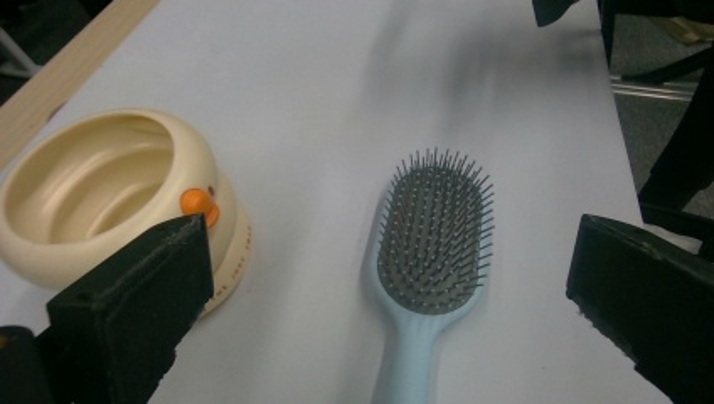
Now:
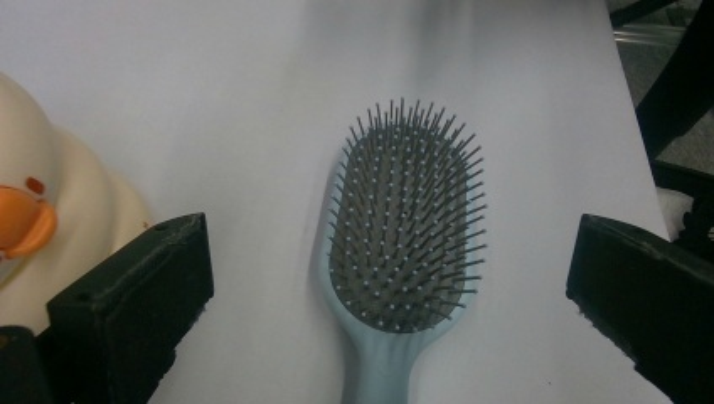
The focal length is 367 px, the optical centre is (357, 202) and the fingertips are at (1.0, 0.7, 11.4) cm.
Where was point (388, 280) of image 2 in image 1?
[419, 272]
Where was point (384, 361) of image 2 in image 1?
[414, 337]
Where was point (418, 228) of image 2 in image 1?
[443, 238]
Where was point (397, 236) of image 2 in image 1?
[427, 243]
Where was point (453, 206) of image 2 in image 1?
[471, 225]
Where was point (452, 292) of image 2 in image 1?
[468, 286]
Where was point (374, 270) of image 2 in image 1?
[410, 264]
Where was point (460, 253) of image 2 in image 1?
[474, 258]
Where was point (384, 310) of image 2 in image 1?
[416, 296]
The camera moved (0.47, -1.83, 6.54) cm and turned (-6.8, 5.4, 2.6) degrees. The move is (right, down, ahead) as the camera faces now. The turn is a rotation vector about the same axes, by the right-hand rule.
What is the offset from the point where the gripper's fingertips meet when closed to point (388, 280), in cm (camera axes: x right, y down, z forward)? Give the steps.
Same point in image 1: (419, 272)
Lens distortion: small
Without the rotation = (419, 272) rotated by (6.8, -5.4, -2.6) degrees = (385, 225)
Shift in y = 225 - 280 = -55 px
Pixels from centre = 225 - 202 = 23 px
Depth = (focal length × move down - pixels from centre × move ahead) / shift = (367 × (-1.83) - 23 × 6.54) / (-55) = (-671.61 - 150.42) / (-55) = -822.03 / (-55) = 14.9 cm
Right of the camera = (x - centre x) × depth / focal length = (388 - 357) × 14.9 / 367 = 1.3 cm
Down from the camera = (y - centre y) × depth / focal length = (280 - 202) × 14.9 / 367 = 3.2 cm
From the fingertips = (right, down, depth) - fingertips = (1.3, 3.2, 14.9) - (1.0, 0.7, 11.4) = (0.3, 2.5, 3.5) cm
Would closing now pinch that exact spot? no
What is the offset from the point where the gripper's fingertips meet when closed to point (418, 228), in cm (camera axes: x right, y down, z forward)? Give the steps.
Same point in image 1: (443, 238)
Lens distortion: small
Without the rotation = (443, 238) rotated by (6.8, -5.4, -2.6) degrees = (407, 191)
Shift in y = 191 - 228 = -37 px
Pixels from centre = 191 - 202 = -11 px
Depth = (focal length × move down - pixels from centre × move ahead) / shift = (367 × (-1.83) - (-11) × 6.54) / (-37) = (-671.61 - (-71.94)) / (-37) = -599.67 / (-37) = 16.2 cm
Right of the camera = (x - centre x) × depth / focal length = (418 - 357) × 16.2 / 367 = 2.7 cm
Down from the camera = (y - centre y) × depth / focal length = (228 - 202) × 16.2 / 367 = 1.1 cm
From the fingertips = (right, down, depth) - fingertips = (2.7, 1.1, 16.2) - (1.0, 0.7, 11.4) = (1.7, 0.4, 4.8) cm
Would closing now pinch that exact spot? no
